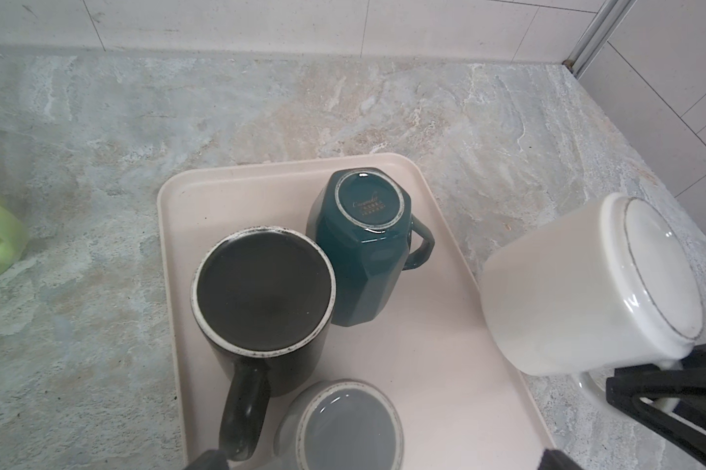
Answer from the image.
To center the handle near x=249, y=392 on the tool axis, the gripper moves 7.1 cm to the left and 4.2 cm down.
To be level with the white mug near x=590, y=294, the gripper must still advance 8.9 cm.
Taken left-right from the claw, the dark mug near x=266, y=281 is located 6.8 cm to the left.
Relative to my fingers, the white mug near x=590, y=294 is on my right.
